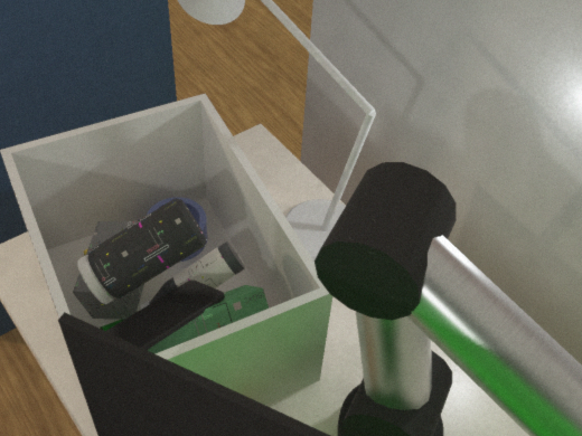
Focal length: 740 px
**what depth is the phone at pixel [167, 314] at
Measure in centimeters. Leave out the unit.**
91.4

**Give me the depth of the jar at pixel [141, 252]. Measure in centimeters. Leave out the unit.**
92.6

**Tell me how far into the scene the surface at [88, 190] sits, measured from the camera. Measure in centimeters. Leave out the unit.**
112.6

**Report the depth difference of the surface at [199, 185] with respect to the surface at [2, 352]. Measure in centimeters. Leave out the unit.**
-61.4

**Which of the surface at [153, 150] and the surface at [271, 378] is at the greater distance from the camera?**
surface at [153, 150]

